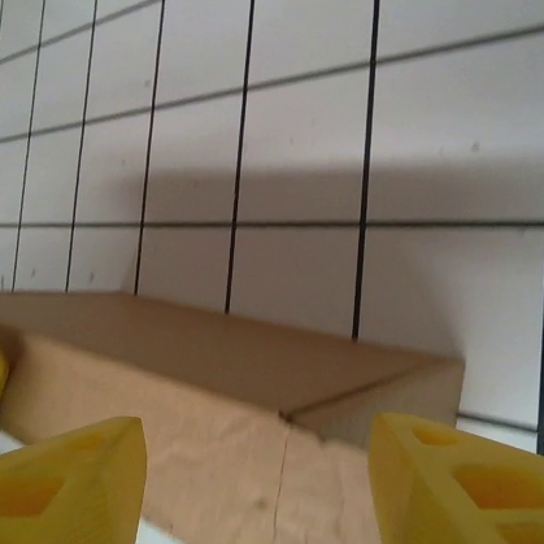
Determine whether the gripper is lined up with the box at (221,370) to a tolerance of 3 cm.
no

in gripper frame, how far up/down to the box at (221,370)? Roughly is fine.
6 cm down

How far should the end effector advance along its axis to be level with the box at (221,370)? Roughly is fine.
around 9 cm

